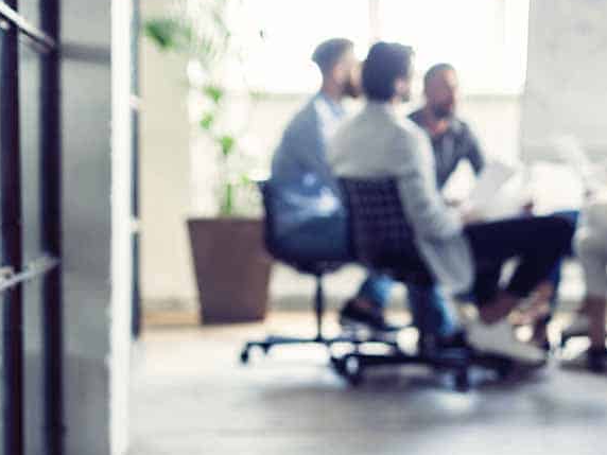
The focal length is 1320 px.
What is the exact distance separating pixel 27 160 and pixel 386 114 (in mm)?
1785

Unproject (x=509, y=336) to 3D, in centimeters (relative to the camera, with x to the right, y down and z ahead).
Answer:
(76, 40, 488)

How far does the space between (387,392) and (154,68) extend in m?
2.82

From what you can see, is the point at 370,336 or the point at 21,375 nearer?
the point at 21,375

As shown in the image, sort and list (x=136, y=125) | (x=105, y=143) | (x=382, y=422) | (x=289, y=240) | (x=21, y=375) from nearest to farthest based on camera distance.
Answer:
(x=21, y=375) < (x=105, y=143) < (x=382, y=422) < (x=289, y=240) < (x=136, y=125)

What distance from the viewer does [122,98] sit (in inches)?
140

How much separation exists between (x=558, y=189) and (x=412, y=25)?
1743mm

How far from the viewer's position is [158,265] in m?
7.05

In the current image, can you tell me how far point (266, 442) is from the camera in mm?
3807

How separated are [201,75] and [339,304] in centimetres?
149

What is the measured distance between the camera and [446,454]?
3646mm

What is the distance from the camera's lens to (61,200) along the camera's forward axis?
3.39 meters

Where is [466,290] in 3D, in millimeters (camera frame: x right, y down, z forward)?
(582, 224, 4706)

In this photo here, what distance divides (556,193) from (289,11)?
243cm

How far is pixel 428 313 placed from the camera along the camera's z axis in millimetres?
5222

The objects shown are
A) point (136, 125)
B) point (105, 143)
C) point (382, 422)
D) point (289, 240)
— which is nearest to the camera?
point (105, 143)

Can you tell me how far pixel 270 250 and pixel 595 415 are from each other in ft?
4.88

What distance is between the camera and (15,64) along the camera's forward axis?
8.92 ft

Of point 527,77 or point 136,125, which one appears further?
point 136,125

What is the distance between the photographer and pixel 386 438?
12.7 ft

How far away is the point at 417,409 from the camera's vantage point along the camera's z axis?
4.35 metres

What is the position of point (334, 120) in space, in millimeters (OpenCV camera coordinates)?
(126, -431, 5315)

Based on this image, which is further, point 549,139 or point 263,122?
point 263,122
